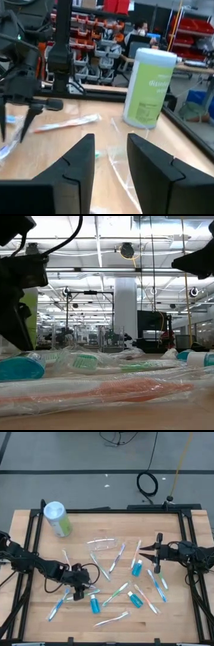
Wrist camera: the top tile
L/R offset from the jaws to the green canister @ [149, 87] = Right 14.0 centimeters.
the green canister @ [149, 87] approach depth from fingertips = 39.7 centimeters.
